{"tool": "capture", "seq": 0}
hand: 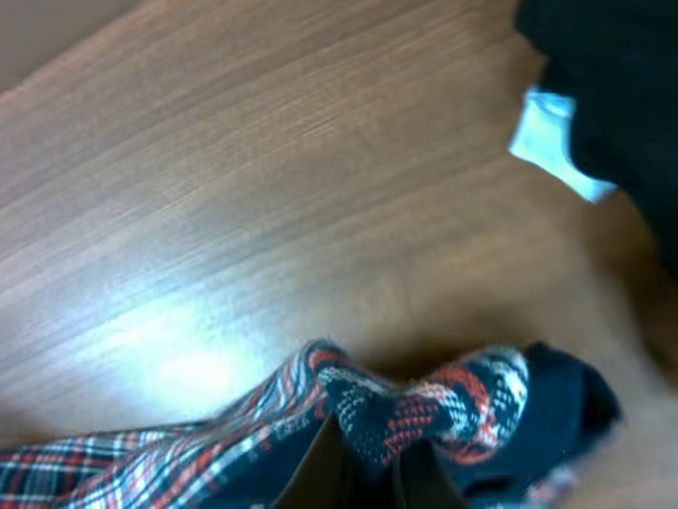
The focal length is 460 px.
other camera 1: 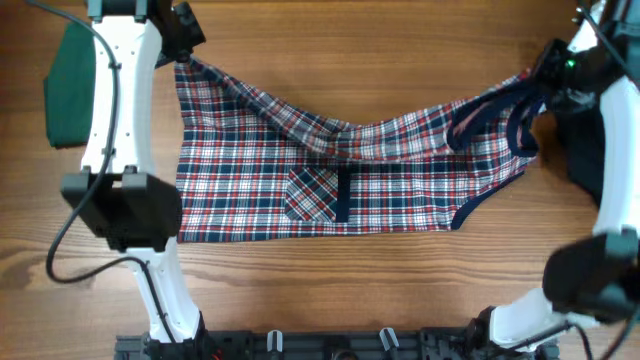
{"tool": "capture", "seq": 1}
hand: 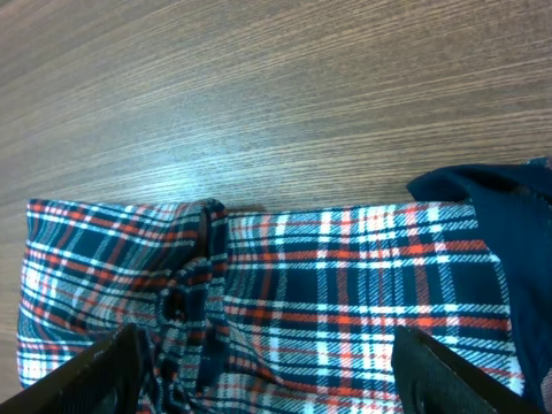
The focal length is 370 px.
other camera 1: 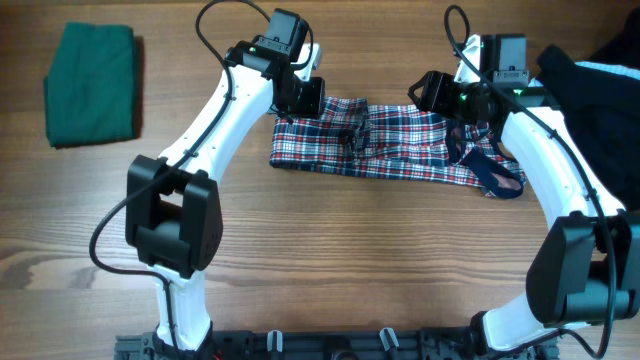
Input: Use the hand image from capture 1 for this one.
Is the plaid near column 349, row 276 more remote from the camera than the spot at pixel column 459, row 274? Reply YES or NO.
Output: YES
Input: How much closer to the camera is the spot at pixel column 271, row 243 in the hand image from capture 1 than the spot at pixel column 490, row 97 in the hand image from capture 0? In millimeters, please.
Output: 69 mm
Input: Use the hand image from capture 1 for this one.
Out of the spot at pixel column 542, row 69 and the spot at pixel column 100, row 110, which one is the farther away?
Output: the spot at pixel column 100, row 110
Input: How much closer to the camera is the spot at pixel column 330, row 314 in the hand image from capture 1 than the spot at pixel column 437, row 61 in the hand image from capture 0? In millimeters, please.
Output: 102 mm
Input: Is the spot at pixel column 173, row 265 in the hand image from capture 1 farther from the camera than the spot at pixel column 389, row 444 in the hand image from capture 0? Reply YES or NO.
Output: YES
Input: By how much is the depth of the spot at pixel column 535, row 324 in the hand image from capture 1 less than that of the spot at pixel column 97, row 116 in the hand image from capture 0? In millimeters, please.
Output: 246 mm
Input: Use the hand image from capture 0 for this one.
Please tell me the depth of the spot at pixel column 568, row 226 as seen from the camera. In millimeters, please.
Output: around 279 mm
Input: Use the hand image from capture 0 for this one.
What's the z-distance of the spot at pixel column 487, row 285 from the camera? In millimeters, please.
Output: around 294 mm
